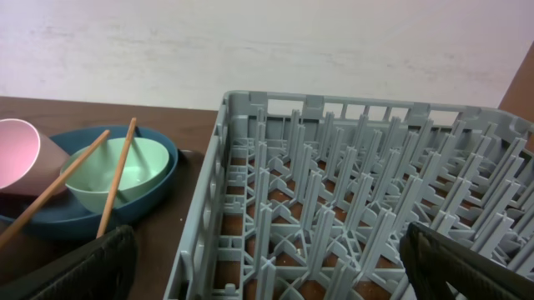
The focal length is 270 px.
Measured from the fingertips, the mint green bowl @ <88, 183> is 13.0 inches away.
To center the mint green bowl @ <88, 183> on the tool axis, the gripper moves 8.8 inches to the left and 4.3 inches down.
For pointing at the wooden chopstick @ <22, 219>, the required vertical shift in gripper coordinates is down.
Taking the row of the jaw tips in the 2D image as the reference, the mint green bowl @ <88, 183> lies above it.
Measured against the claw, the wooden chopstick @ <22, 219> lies left.
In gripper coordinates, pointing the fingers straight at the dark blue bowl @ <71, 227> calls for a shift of 7.3 inches to the left and 4.1 inches down.
